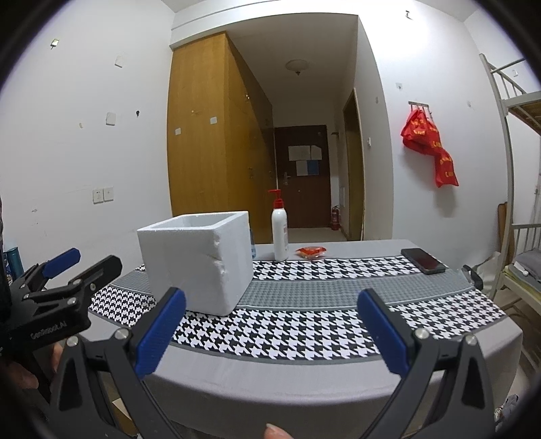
Operator: Range to the small red packet at pixel (311, 252) in inches? Digits only.
Robot: 22.8
Operator: Where along the depth axis is the black phone at pixel (422, 261), counting from the camera in inches? Digits only.
Robot: 17.4
Operator: Could you tell me how far apart the small red packet at pixel (311, 252) and the black phone at pixel (422, 261) really are in inches? Digits only.
Robot: 12.7
Operator: I'd like to know the distance between point (224, 162) and the white foam box at pixel (198, 261). Give it in inches. Digits only.
Robot: 55.8
Operator: distance point (165, 239) and point (284, 178)
Give it in inches. Digits only.
Robot: 152.4
